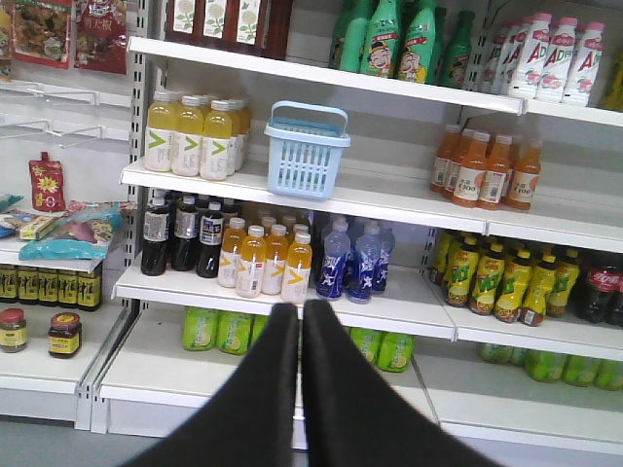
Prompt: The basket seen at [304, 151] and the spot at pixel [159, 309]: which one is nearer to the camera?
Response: basket seen at [304, 151]

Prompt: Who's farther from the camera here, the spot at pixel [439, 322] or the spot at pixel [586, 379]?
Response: spot at pixel [586, 379]

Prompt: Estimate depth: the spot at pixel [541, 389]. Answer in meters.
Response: 1.49

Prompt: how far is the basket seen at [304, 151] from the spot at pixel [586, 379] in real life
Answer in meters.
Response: 1.25

